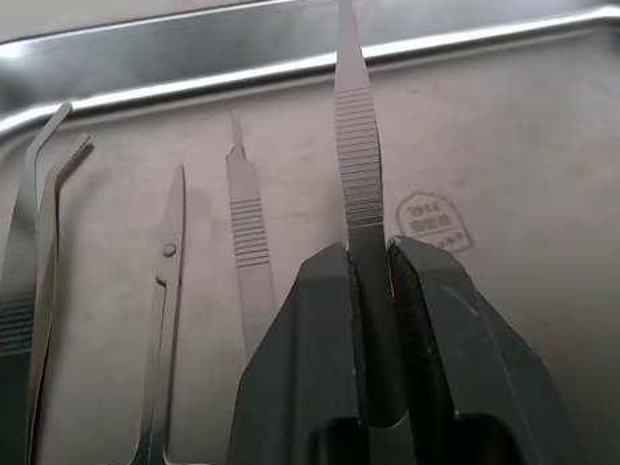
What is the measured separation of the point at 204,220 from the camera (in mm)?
155

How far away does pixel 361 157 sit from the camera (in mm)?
93

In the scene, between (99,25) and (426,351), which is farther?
(99,25)

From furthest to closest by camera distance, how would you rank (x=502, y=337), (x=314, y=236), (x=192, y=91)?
(x=192, y=91) > (x=314, y=236) > (x=502, y=337)

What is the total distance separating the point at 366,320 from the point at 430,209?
0.078 meters

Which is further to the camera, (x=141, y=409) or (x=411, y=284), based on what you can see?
(x=141, y=409)

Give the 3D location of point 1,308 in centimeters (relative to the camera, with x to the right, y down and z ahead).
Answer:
(-8.0, 2.0, 13.8)

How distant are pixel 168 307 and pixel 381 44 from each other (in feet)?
0.409

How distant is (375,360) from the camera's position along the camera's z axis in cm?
8.4

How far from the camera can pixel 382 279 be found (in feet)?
0.292

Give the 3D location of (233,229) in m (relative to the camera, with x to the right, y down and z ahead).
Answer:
(-0.022, -0.001, 0.153)

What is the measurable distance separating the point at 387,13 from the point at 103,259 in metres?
0.131

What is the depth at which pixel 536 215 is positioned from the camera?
0.155 meters

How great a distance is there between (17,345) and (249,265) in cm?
6.1

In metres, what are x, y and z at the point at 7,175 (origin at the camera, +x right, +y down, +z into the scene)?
(-0.094, -0.018, 0.163)

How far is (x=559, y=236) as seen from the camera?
15.0cm

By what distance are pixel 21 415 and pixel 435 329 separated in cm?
10.3

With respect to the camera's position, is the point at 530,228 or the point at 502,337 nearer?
the point at 502,337

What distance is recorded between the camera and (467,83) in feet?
0.623

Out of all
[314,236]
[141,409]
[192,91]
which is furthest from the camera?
[192,91]

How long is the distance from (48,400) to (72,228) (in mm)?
50

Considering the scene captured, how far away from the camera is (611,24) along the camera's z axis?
20.7 centimetres

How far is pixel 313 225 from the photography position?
0.154 metres
